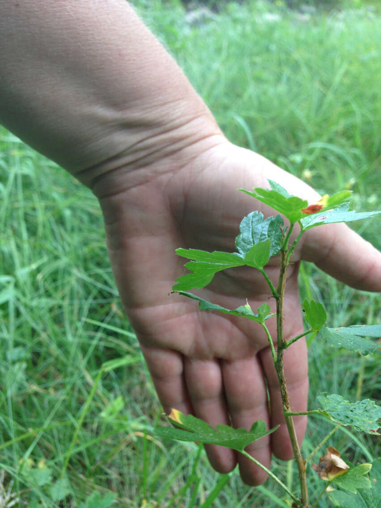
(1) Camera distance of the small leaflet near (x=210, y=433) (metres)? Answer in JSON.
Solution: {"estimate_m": 0.318}
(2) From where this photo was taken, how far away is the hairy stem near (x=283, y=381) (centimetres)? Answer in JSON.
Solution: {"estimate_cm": 31.2}
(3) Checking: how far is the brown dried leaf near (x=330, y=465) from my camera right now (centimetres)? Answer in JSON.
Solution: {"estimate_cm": 31.4}
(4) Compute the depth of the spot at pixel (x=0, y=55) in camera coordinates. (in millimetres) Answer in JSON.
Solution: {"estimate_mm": 463}
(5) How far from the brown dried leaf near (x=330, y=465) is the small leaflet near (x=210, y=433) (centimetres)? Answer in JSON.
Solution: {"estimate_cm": 5.8}
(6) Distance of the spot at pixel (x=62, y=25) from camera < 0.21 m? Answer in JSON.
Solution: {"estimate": false}
